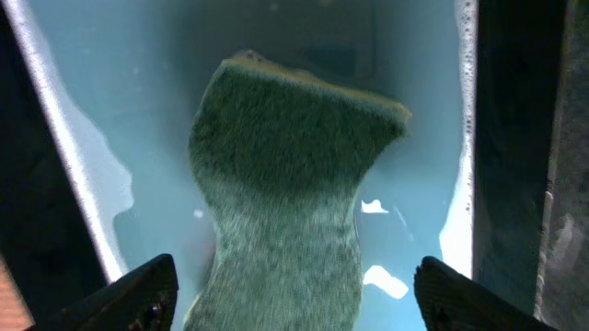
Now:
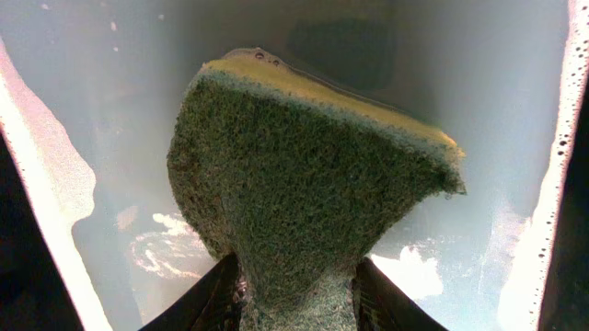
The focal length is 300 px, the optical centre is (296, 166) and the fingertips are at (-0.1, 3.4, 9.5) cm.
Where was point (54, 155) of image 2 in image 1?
[98, 162]
